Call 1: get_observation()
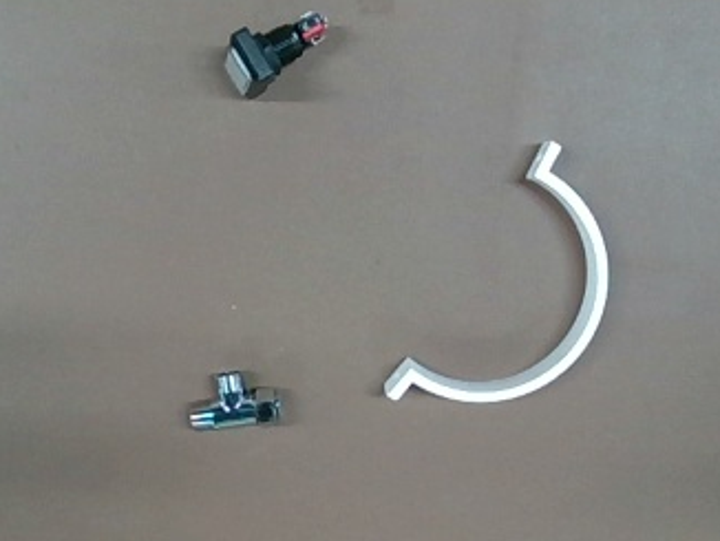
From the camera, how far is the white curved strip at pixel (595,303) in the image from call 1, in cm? 56.3 cm
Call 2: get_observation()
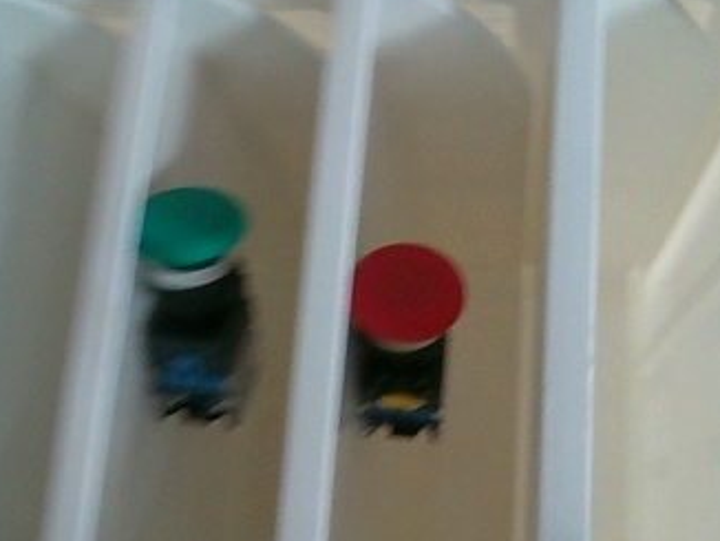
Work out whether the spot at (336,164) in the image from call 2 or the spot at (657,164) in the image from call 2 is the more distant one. the spot at (657,164) in the image from call 2
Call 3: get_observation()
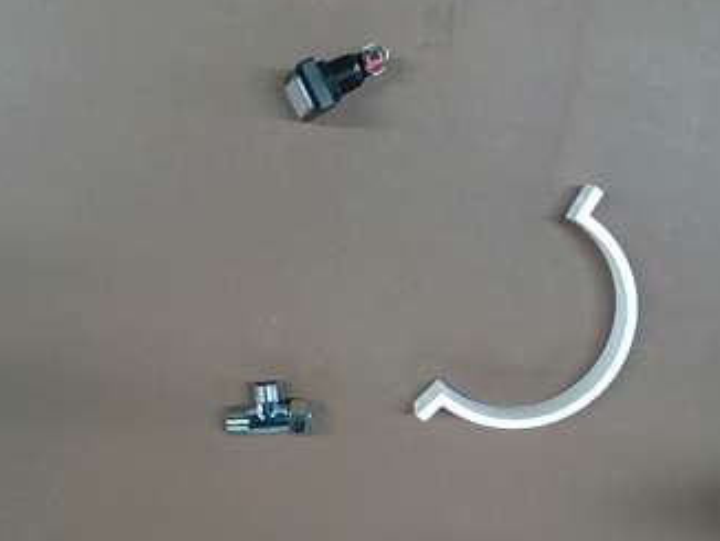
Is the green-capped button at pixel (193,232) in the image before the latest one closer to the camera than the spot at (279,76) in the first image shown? yes
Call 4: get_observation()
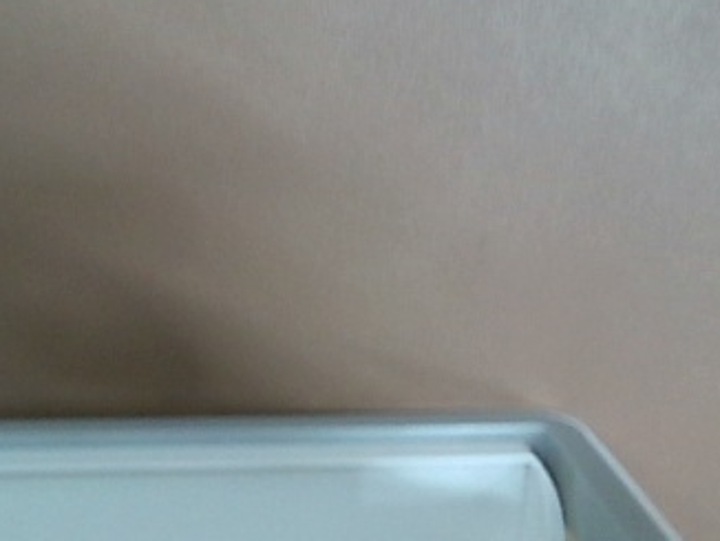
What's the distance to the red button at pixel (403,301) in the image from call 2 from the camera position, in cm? 26.9 cm
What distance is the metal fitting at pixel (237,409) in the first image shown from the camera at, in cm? 55.4 cm
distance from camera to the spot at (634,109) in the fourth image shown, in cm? 24.7 cm
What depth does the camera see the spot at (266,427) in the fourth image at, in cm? 25.2 cm
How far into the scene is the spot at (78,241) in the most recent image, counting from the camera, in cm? 24.6 cm
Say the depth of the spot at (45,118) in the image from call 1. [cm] 54.7 cm
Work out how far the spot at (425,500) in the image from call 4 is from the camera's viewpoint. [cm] 25.1 cm
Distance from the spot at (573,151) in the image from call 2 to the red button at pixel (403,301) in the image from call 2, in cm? 6.9 cm
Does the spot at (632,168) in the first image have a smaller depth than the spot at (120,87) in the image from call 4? no
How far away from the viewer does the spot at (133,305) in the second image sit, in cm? 26.0 cm
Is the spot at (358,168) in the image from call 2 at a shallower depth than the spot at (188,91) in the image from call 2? yes
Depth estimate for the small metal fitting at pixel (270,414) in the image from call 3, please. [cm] 58.0 cm
